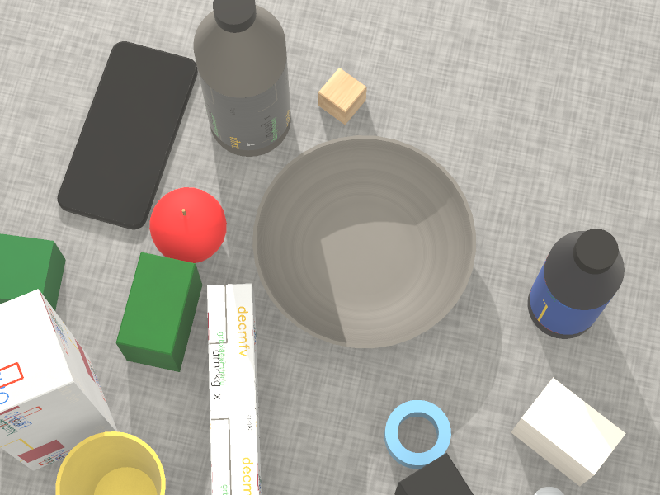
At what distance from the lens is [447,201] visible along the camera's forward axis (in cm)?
112.3

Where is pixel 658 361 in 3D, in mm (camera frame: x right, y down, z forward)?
(262, 91, 1109)

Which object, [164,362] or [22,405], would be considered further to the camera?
[164,362]

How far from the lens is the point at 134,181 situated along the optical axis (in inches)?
45.11

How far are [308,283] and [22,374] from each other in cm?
29.3

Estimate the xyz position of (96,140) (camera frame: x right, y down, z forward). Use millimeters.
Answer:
(-195, -89, 1156)

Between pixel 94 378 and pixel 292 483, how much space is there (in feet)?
0.57

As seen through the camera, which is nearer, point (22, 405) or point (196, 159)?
point (22, 405)

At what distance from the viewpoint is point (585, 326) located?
1083mm

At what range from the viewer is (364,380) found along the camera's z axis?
1104 mm

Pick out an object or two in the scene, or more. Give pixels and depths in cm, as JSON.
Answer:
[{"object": "block", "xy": [159, 312], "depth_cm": 105.6}]

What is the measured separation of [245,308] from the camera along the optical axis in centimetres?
107.5

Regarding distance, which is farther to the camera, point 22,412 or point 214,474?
point 214,474

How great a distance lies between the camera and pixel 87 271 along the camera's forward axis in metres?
1.13

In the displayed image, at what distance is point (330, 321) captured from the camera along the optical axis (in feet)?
3.62

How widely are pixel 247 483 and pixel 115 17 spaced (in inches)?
16.83

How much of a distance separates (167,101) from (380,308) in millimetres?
252

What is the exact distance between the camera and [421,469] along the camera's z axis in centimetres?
101.5
